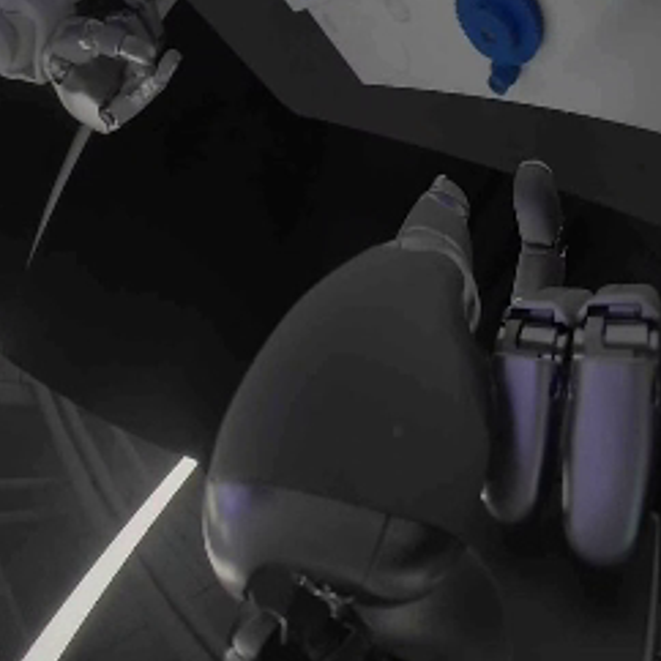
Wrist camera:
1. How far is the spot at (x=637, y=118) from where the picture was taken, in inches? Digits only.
6.4
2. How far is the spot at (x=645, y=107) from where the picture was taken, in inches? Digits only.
5.9
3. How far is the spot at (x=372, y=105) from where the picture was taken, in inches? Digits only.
18.1
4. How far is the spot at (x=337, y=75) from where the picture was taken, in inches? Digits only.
17.8
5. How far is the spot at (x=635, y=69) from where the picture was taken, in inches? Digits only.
5.4
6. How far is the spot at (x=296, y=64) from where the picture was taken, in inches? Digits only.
20.0
